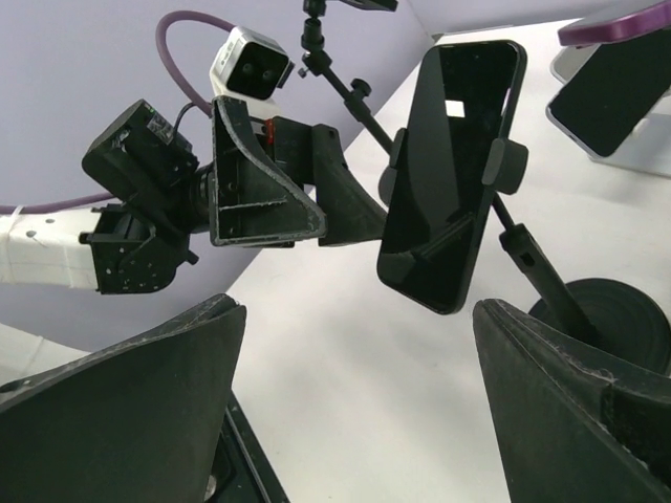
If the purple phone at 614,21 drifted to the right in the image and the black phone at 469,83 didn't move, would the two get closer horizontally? No
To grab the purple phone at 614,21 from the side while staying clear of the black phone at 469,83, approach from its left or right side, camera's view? Right
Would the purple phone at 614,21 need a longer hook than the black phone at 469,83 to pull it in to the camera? No
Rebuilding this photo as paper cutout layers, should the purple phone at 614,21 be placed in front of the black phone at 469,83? Yes
